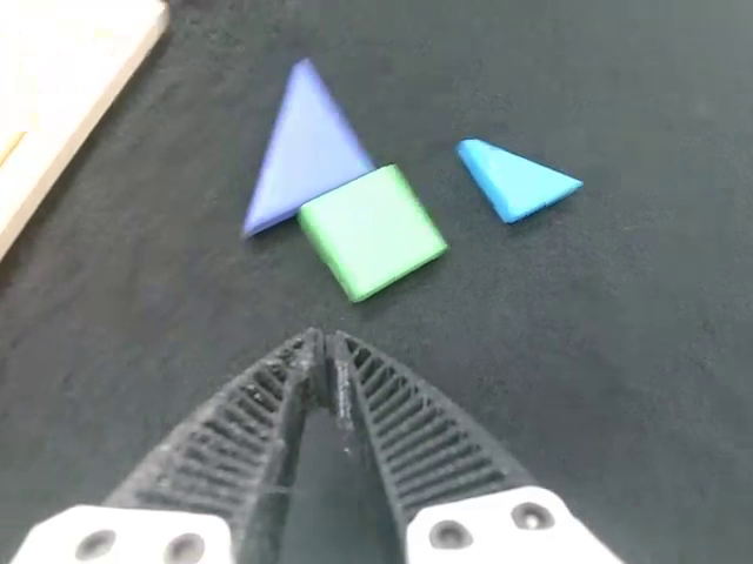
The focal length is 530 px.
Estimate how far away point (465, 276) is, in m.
0.185
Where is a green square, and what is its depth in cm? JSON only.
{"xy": [371, 230], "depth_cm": 17.2}
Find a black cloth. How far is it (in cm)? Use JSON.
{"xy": [613, 353], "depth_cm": 19.1}
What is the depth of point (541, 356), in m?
0.183
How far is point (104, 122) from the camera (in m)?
0.169
